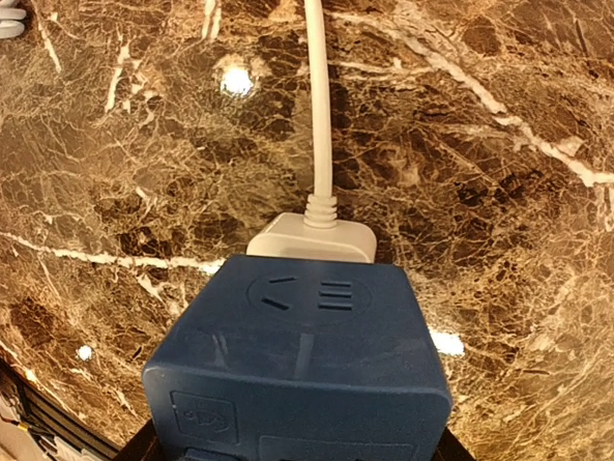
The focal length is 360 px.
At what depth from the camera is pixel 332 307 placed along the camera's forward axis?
8.1cm

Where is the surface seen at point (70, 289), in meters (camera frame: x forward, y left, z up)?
(0.216, 0.171, -0.042)

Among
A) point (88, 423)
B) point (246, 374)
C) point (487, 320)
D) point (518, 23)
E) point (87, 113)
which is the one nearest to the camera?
point (246, 374)

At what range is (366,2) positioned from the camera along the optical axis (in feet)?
0.418

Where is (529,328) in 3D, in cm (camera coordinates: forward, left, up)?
(14.8, -11.1, -4.8)

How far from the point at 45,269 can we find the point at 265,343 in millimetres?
245

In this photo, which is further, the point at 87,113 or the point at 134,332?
the point at 134,332

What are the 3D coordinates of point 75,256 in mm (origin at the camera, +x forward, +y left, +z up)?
(205, 157, -17)

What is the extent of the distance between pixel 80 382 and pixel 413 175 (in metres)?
0.309

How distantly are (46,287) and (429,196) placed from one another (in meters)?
0.275

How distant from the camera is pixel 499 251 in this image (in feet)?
0.468

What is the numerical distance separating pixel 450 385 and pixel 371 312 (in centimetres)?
12.3

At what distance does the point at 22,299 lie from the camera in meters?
0.241

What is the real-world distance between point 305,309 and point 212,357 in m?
0.026

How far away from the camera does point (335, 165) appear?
150 mm

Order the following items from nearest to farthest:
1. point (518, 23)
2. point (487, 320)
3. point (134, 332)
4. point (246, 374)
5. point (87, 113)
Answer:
point (246, 374), point (518, 23), point (487, 320), point (87, 113), point (134, 332)

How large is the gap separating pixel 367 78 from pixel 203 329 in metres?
0.117

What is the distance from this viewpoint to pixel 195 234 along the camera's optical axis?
0.176 m

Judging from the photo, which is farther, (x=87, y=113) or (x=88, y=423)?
(x=88, y=423)

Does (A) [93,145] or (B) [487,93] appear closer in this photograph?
(B) [487,93]

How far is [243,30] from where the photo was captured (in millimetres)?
142

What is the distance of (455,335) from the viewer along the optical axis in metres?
0.158

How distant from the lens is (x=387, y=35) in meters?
0.130
